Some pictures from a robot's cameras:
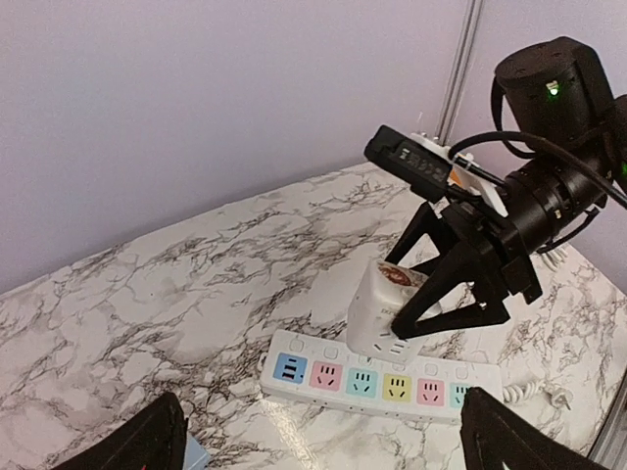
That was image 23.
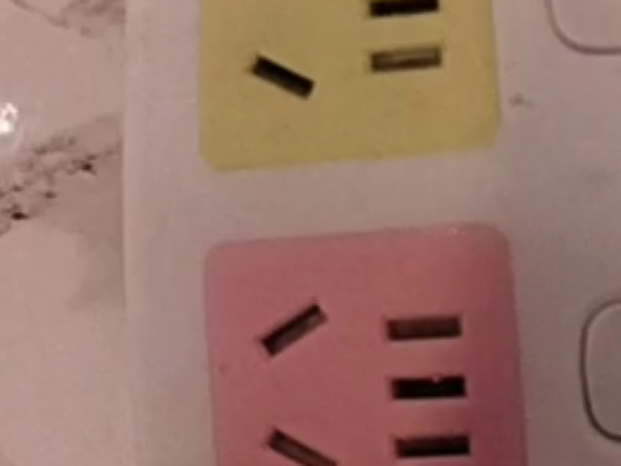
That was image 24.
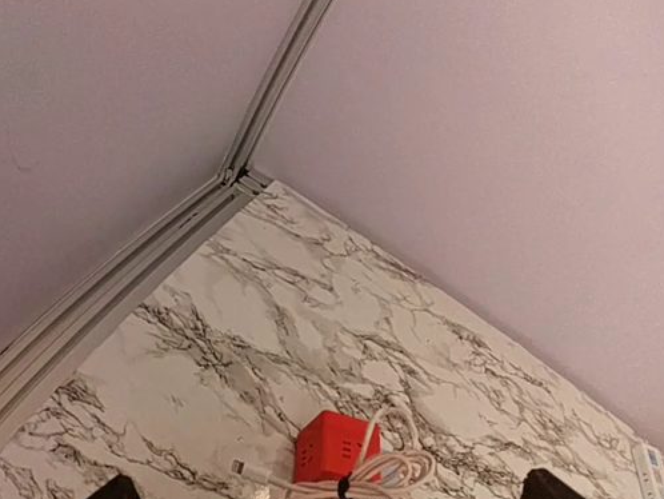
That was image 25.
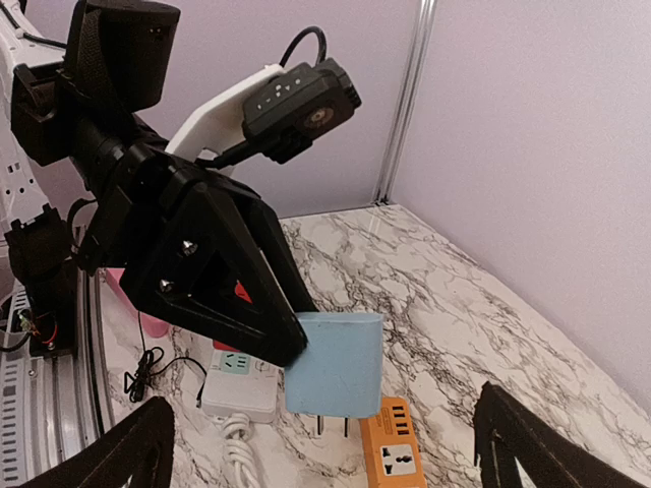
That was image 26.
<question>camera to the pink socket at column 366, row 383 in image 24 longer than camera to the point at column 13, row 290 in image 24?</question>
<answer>no</answer>
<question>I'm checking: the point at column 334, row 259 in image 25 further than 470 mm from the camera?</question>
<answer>yes</answer>
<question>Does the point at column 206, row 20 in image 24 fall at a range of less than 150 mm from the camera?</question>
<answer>yes</answer>
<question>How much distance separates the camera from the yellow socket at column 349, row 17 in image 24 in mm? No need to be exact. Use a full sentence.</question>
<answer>The yellow socket at column 349, row 17 in image 24 appears at a camera distance of 88 mm.</answer>
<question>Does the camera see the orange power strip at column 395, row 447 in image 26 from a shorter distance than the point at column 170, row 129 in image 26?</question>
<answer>yes</answer>
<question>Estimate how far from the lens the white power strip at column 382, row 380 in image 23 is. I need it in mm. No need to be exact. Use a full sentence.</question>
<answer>The white power strip at column 382, row 380 in image 23 has a depth from the camera of 357 mm.</answer>
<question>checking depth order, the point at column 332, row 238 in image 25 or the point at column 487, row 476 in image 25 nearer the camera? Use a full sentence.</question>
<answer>Out of the point at column 332, row 238 in image 25 and the point at column 487, row 476 in image 25, closest to the camera is the point at column 487, row 476 in image 25.</answer>
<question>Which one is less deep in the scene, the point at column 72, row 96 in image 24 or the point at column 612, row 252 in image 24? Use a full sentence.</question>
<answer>Between the point at column 612, row 252 in image 24 and the point at column 72, row 96 in image 24, the nearer to the camera turns out to be the point at column 612, row 252 in image 24.</answer>
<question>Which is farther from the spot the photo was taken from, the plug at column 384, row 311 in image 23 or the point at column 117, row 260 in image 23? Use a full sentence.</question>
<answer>Out of the plug at column 384, row 311 in image 23 and the point at column 117, row 260 in image 23, the one further from the camera is the point at column 117, row 260 in image 23.</answer>
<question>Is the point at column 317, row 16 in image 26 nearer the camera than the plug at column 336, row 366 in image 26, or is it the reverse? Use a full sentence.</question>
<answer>In the comparison between the point at column 317, row 16 in image 26 and the plug at column 336, row 366 in image 26, the closer to the camera is the plug at column 336, row 366 in image 26.</answer>
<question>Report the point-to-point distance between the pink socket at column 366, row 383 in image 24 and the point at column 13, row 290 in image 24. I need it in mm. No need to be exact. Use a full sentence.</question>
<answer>The pink socket at column 366, row 383 in image 24 and the point at column 13, row 290 in image 24 sit about 75 mm from each other.</answer>
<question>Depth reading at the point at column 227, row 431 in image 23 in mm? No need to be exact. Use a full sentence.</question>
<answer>The distance between the camera and the point at column 227, row 431 in image 23 comes out to 325 mm.</answer>
